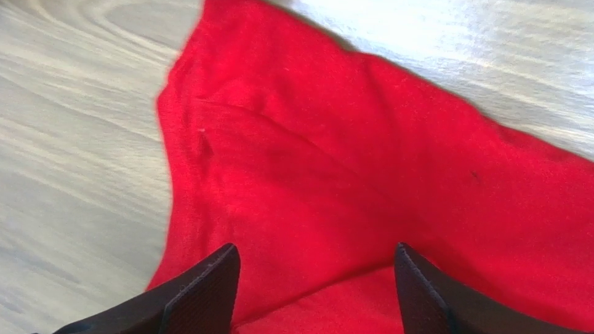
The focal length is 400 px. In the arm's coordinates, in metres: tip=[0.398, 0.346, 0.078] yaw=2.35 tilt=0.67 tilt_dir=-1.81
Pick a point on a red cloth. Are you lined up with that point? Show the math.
Red cloth: pixel (417, 198)
Spot straight below the gripper: (367, 205)
Offset right in the image ≈ 0.025 m
Offset up in the image ≈ 0.007 m
Image right, in the arm's axes = (cos(yaw), sin(yaw)) = (cos(2.35), sin(2.35)) = (-0.703, 0.711)
Image up, in the arm's axes = (-sin(yaw), cos(yaw)) = (-0.711, -0.703)
Move = offset right · image right + offset up · image up = 0.025 · (-0.703, 0.711) + 0.007 · (-0.711, -0.703) = (-0.023, 0.013) m
New position = tip + move = (0.398, 0.346) + (-0.023, 0.013) = (0.375, 0.359) m
Distance to move = √((-0.023)² + 0.013²) = 0.026 m
Lined up (within 0.02 m)? 0.026 ≥ 0.02, so no
